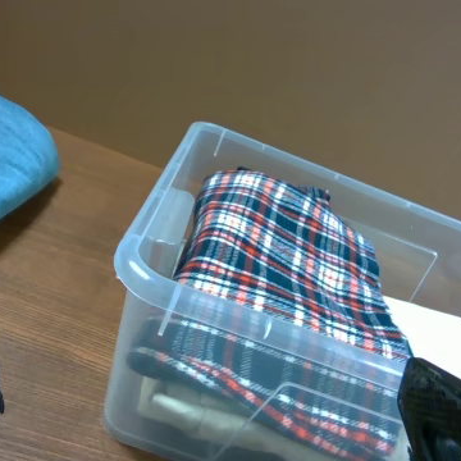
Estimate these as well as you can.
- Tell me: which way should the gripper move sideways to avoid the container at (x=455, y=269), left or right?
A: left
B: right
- A: left
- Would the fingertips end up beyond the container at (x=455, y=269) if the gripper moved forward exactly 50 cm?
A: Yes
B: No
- A: Yes
